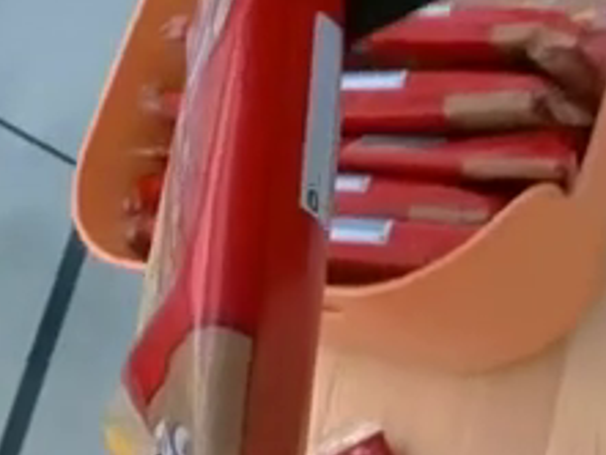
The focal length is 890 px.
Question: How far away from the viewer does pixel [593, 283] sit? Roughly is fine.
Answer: About 0.33 meters from the camera.

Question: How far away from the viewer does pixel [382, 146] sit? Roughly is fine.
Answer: About 0.31 meters from the camera.

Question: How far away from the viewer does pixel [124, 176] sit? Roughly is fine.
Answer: About 0.36 meters from the camera.

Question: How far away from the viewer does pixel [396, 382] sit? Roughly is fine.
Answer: About 0.37 meters from the camera.

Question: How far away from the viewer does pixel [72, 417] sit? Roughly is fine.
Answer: About 1.63 meters from the camera.

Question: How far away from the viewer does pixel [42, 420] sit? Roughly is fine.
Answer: About 1.67 meters from the camera.

